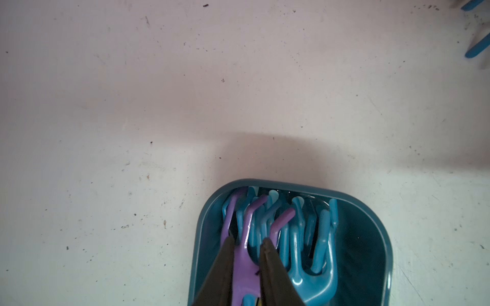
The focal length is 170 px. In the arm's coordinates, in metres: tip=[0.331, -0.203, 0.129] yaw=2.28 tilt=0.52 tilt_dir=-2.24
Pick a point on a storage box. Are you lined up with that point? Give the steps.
Storage box: at (367, 232)
Where the gripper would land: (253, 210)
Offset right in the picture ≈ 0.101 m
Offset up in the picture ≈ -0.017 m
Picture right, in the arm's axes = (cos(yaw), sin(yaw)) = (cos(2.28), sin(2.28)) = (-0.651, 0.759)
Picture up, in the arm's axes = (-sin(yaw), cos(yaw)) = (-0.759, -0.651)
Move = offset right * picture right + offset up * picture up = 0.101 * (-0.651, 0.759) + (-0.017) * (-0.759, -0.651) = (-0.053, 0.088) m
New position = tip + move = (0.331, -0.203) + (-0.053, 0.088) = (0.278, -0.115) m
Distance to move = sqrt((-0.053)^2 + 0.088^2) = 0.103 m
Lined up (within 0.02 m)? 0.103 >= 0.02, so no
